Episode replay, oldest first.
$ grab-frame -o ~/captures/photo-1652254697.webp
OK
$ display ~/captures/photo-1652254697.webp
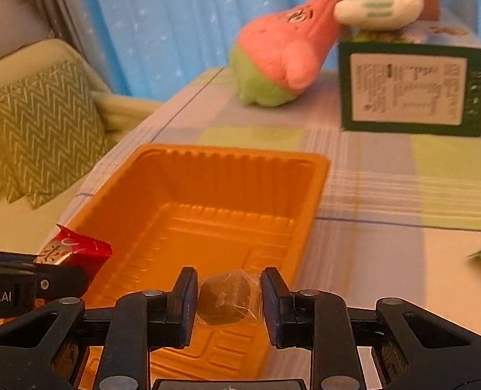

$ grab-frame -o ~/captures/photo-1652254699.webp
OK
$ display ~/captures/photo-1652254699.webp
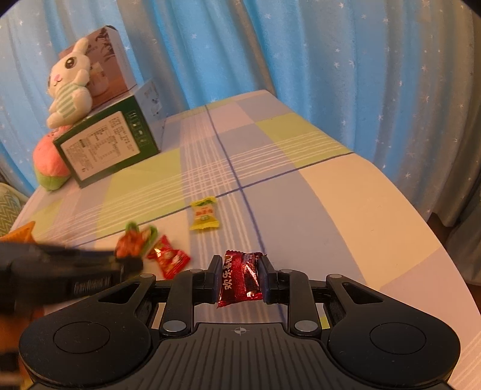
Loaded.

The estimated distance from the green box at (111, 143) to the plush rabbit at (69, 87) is sixteen centimetres.
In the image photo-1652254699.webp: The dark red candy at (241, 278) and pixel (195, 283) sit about four centimetres from each other.
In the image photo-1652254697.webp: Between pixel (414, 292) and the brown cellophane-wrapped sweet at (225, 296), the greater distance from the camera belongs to pixel (414, 292).
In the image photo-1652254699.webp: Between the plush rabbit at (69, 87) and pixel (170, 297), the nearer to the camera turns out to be pixel (170, 297).
